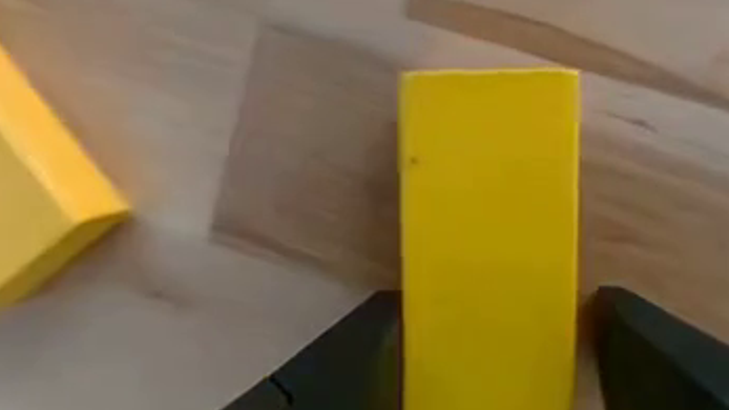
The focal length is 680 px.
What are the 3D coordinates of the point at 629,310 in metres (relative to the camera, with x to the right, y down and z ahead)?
(0.037, 0.015, 0.092)

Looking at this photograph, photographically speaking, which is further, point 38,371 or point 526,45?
point 38,371

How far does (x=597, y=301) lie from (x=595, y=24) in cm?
4.3

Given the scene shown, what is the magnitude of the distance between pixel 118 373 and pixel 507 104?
3.23 inches

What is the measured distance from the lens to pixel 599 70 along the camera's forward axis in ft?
0.34

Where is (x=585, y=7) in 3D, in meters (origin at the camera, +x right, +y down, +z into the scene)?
(0.034, -0.031, 0.102)

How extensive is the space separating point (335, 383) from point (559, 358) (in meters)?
0.04

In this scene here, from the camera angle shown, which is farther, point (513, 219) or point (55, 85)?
point (55, 85)

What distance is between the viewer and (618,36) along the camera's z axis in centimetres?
10.1

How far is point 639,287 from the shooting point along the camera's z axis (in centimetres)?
10.5

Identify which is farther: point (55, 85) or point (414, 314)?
point (55, 85)

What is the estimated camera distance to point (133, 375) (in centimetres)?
12.3

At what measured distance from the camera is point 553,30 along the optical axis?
0.10 metres

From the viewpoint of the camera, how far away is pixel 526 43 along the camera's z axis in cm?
10.4

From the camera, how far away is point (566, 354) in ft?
0.31

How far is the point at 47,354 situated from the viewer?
126 millimetres
